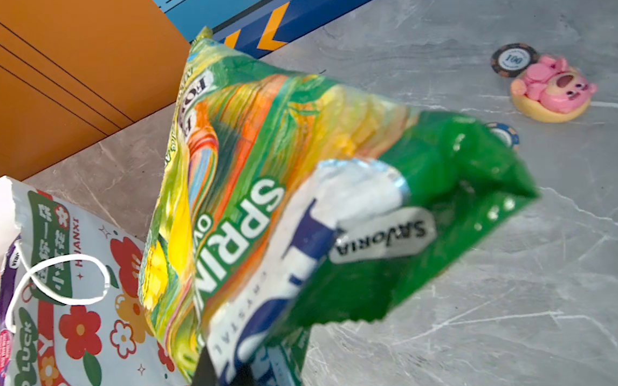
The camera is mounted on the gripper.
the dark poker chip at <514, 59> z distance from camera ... 0.45 m
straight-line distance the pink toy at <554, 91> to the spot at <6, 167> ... 0.94 m
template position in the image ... No template visible
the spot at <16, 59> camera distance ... 0.47 m
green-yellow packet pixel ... <276, 206>
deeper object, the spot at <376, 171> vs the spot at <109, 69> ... The spot at <109, 69>
